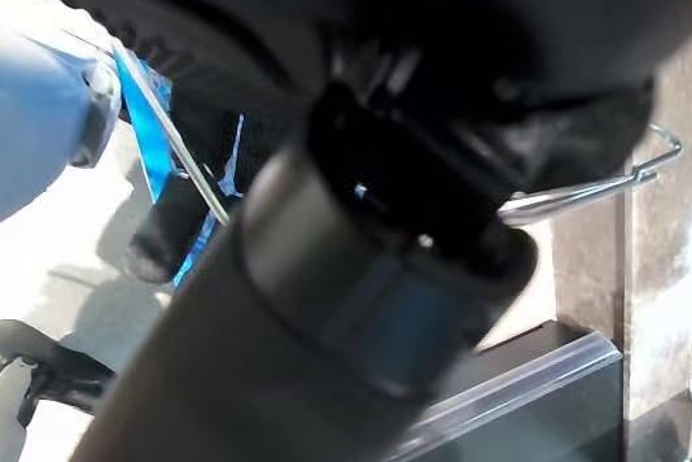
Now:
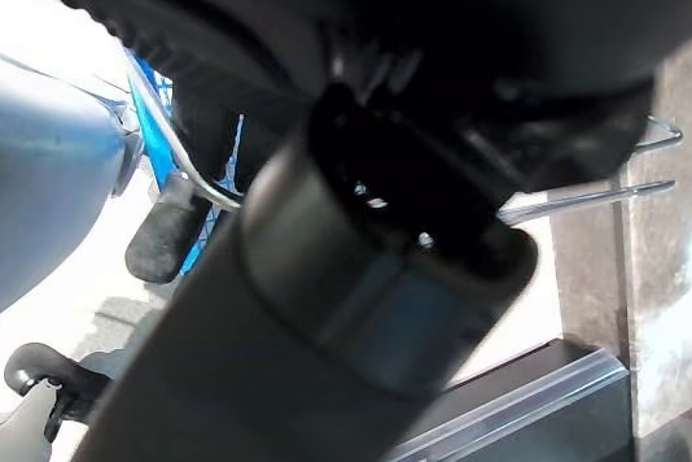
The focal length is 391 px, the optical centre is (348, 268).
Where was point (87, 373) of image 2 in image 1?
[66, 351]
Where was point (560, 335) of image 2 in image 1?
[554, 316]
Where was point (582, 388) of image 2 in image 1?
[575, 371]
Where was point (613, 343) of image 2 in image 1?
[607, 325]
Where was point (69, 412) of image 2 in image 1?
[46, 391]
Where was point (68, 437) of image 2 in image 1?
[45, 419]
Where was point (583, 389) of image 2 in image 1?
[576, 372]
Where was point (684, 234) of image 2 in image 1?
[686, 216]
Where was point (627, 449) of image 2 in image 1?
[617, 431]
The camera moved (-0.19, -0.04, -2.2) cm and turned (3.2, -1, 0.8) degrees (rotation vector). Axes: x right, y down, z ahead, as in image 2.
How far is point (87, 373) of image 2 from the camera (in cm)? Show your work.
Match in image 1: (66, 351)
Lens distortion: small
With the camera's turn undone = (66, 351) rotated by (-3.2, 1, -0.8) degrees = (74, 377)
Parallax in x = 74 - 87 = -13 px
Pixels from centre = 74 - 348 = -274 px
Depth = (focal length * move right - pixels from centre * move ahead) / parallax = (391 * (-0.19) - (-274) * (-2.2)) / (-13) = (-74.29 - 602.8) / (-13) = -677.09 / (-13) = 52.1 cm
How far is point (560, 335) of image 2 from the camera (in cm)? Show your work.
Match in image 1: (554, 316)
Lens distortion: small
With the camera's turn undone = (554, 316) rotated by (-3.2, 1, -0.8) degrees = (565, 336)
Parallax in x = 565 - 560 = 5 px, too small to triangulate
Estimated depth ≈ 73.1 cm
